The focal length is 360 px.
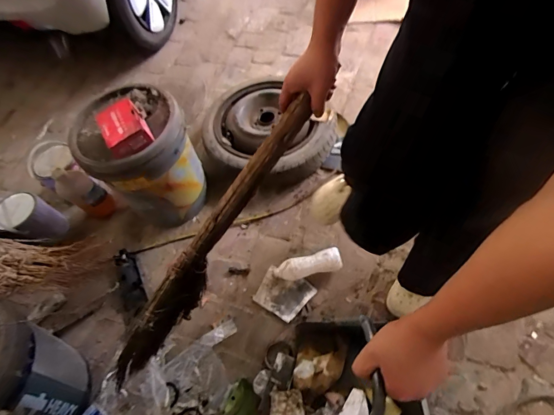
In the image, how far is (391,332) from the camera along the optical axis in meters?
0.409

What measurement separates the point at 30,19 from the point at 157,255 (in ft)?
3.192

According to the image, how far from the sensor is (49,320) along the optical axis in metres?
0.977

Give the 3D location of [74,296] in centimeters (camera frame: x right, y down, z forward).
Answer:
(-57.7, 25.2, 102.3)

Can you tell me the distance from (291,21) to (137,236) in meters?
1.256

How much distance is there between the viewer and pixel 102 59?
1735mm

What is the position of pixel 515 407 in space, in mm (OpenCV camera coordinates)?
(540, 452, 813)

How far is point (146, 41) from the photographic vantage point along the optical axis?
1625 millimetres

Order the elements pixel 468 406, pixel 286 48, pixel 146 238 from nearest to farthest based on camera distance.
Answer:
1. pixel 468 406
2. pixel 146 238
3. pixel 286 48

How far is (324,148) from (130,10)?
1026mm

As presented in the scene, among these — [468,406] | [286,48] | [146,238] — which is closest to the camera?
[468,406]

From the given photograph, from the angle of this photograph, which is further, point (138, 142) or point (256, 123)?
point (256, 123)

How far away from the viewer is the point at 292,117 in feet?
1.896

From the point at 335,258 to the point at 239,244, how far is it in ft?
1.015

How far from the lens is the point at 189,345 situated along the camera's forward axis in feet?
3.167

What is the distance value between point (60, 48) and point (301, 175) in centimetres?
141.1

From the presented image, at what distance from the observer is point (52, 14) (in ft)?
4.162

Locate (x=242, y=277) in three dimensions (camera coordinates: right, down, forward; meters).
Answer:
(-0.100, 0.206, 1.061)

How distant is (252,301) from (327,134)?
0.576 m

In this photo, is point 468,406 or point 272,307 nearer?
point 468,406

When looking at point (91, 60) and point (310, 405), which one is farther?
point (91, 60)

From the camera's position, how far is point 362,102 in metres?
1.523

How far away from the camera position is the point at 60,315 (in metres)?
0.991
